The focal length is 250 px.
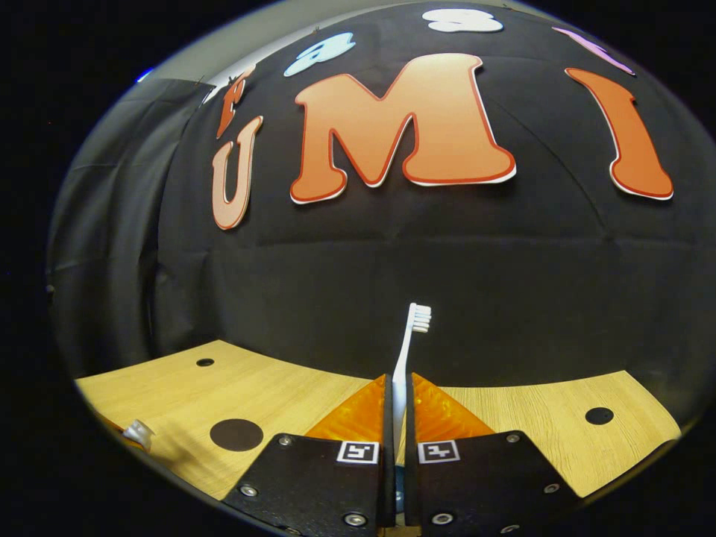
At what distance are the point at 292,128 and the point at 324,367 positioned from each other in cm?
53.2

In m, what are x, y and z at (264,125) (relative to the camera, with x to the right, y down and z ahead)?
(-0.219, -0.347, 0.399)

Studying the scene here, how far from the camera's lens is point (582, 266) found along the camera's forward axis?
0.209 m

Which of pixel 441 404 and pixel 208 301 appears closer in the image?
pixel 441 404

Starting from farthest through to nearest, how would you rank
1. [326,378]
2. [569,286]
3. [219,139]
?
1. [219,139]
2. [326,378]
3. [569,286]

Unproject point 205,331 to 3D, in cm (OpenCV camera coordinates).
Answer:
(-49.9, 21.8, 62.3)

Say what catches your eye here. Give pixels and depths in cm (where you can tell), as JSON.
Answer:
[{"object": "toothpaste cap", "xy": [139, 432]}, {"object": "toothbrush", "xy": [400, 377], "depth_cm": 12.9}, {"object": "coaster", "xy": [236, 433]}]

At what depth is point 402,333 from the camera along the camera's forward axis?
13.85 inches

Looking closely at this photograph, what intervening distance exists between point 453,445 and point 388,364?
34.3 centimetres

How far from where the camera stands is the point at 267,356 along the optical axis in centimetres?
53.1

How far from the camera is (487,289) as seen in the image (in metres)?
0.280

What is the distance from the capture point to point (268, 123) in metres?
0.393

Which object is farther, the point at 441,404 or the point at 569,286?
the point at 569,286

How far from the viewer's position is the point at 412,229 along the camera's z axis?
0.308m

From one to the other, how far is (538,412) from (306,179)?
0.551m

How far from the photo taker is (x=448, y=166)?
263 mm

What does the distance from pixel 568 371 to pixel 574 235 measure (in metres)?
0.255

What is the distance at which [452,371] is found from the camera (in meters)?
0.329
